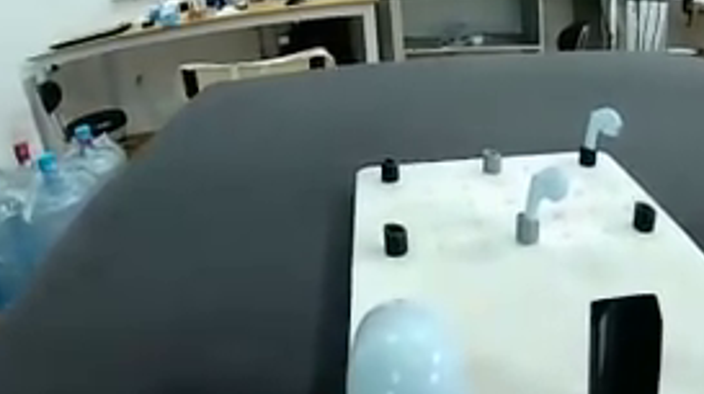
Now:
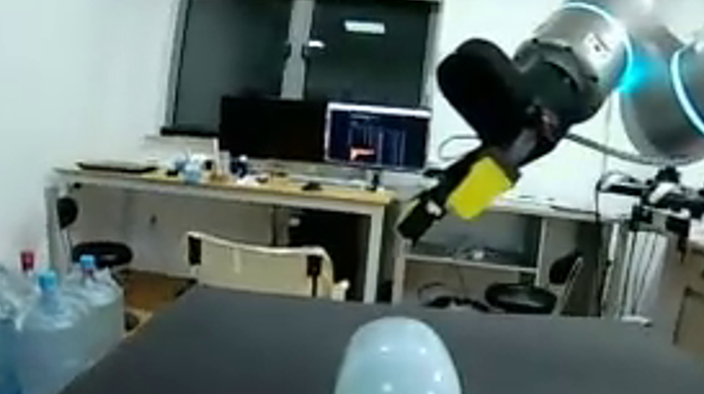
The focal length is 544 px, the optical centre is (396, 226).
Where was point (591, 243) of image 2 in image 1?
[593, 12]
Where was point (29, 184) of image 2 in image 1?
[6, 80]
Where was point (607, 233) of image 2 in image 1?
[606, 3]
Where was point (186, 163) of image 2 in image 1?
[161, 10]
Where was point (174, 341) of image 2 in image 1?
[197, 132]
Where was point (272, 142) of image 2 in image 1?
out of view
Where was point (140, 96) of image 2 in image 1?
out of view
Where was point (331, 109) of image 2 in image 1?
out of view
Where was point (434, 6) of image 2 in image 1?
out of view
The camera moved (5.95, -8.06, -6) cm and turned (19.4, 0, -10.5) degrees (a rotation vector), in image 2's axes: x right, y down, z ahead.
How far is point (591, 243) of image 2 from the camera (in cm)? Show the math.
In image 1: (593, 12)
Lens distortion: too large to triangulate
Depth ≈ 259.8 cm
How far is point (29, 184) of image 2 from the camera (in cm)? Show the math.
In image 1: (6, 80)
Lens distortion: too large to triangulate
Depth ≈ 209.3 cm
